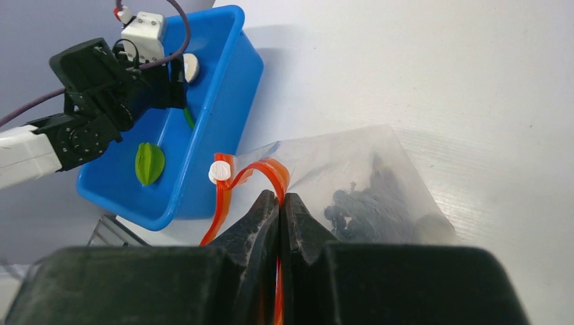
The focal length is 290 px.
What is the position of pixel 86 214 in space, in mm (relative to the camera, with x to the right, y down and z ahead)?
(-469, 126, 686)

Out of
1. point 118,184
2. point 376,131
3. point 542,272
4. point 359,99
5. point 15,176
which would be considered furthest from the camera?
point 118,184

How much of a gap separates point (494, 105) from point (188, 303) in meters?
0.44

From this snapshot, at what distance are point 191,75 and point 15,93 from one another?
31.5 cm

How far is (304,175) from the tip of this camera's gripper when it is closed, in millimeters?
278

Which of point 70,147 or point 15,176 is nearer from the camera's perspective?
point 15,176

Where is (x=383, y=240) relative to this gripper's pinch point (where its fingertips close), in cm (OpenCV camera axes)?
(12.4, 7.9, 20.9)

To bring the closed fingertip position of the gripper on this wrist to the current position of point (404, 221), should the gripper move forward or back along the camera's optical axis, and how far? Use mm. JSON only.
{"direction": "forward", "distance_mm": 204}

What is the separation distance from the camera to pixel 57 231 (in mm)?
641

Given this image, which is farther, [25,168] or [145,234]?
[145,234]

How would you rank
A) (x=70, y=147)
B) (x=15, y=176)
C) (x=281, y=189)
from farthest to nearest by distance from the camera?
(x=70, y=147), (x=15, y=176), (x=281, y=189)

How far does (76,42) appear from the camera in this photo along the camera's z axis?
583 mm

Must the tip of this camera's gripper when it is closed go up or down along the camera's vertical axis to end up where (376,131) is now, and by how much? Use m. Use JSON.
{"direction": "up", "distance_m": 0.063}

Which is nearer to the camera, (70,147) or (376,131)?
(70,147)

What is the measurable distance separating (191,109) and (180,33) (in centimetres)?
15.8

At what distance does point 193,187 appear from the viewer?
1.492ft

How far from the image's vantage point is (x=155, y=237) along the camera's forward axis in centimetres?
60.0

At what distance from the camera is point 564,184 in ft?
1.02

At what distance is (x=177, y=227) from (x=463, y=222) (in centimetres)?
48.6

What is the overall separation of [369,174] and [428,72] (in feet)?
0.59

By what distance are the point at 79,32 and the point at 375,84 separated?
0.59m

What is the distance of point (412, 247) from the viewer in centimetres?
3.4

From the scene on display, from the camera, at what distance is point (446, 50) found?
1.368 feet

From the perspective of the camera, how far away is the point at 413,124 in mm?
409

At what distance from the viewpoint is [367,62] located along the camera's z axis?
0.47m

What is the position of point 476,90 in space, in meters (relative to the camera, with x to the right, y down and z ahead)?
(0.253, -0.093, 0.381)

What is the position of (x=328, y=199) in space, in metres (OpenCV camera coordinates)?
(0.060, 0.052, 0.402)
